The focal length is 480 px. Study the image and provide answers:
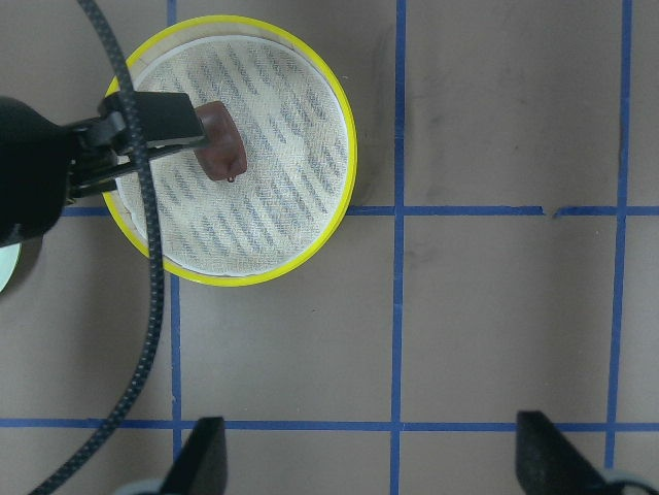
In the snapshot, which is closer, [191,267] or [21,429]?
[191,267]

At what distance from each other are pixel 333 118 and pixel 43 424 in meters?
0.47

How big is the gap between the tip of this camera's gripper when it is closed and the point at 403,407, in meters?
0.39

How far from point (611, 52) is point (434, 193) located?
23.5cm

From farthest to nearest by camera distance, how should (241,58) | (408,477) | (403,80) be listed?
(408,477), (403,80), (241,58)

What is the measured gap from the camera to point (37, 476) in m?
0.54

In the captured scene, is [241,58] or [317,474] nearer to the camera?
[241,58]

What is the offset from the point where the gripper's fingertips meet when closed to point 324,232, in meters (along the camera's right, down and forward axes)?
(-0.020, -0.070, 0.241)

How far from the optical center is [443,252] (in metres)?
0.51

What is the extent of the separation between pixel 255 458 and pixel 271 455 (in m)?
0.02

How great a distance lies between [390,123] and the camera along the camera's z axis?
50.4 cm

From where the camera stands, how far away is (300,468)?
53.4cm

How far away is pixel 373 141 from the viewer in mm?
506

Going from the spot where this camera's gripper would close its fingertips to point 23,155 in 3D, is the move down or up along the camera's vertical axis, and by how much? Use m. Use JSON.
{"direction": "up", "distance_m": 0.101}

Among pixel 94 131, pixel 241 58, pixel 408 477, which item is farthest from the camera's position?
pixel 408 477

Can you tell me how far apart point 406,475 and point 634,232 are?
36.5cm

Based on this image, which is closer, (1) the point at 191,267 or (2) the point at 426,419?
(1) the point at 191,267

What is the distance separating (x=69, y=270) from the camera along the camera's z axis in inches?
20.50

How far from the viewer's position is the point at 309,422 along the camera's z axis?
1.738ft

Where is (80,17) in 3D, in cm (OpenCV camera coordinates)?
(-27.0, -24.0, 50.1)

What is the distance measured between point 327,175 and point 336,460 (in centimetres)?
32.3

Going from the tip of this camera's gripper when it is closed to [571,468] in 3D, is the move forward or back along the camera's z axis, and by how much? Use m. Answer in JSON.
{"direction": "back", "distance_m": 0.048}

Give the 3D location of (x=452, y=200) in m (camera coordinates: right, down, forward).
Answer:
(0.125, -0.047, 0.509)

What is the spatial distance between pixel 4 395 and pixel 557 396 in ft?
2.03

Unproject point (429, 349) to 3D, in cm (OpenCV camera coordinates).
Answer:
(10.3, 11.5, 52.2)

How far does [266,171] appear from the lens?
0.42 metres

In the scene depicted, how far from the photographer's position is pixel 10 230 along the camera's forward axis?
21.8cm
